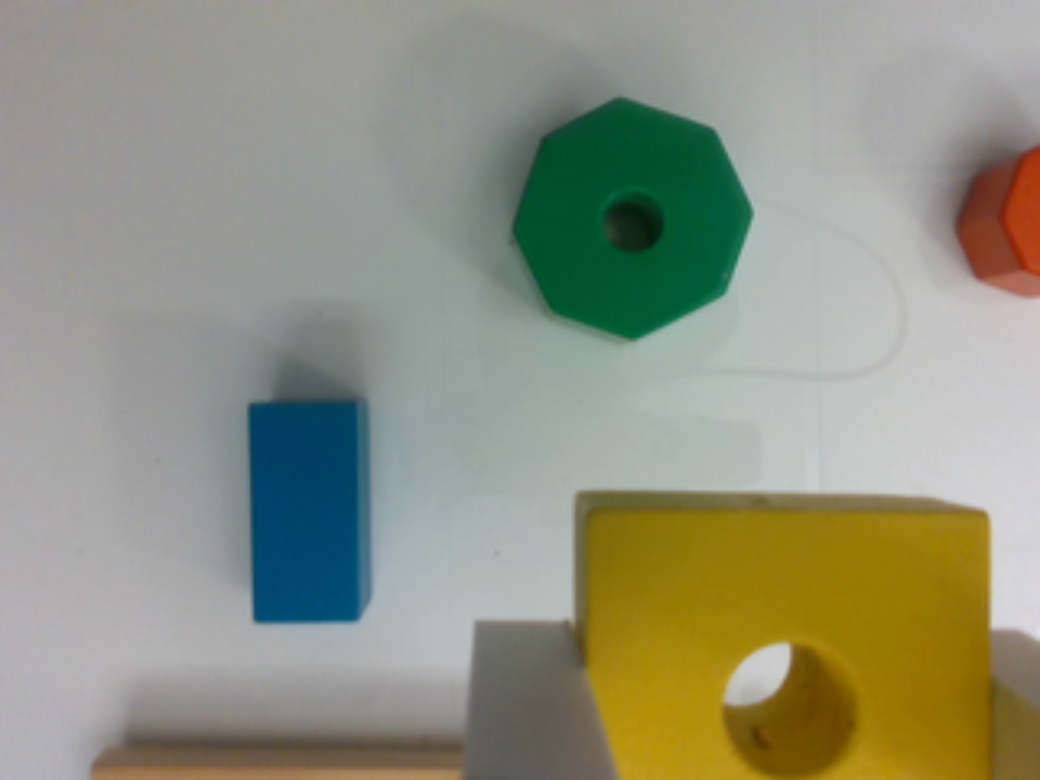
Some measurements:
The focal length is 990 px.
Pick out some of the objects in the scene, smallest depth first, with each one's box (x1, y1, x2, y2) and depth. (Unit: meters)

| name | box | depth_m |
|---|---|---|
| blue rectangular block | [250, 403, 370, 624] | 0.268 |
| green octagonal block | [514, 98, 754, 338] | 0.290 |

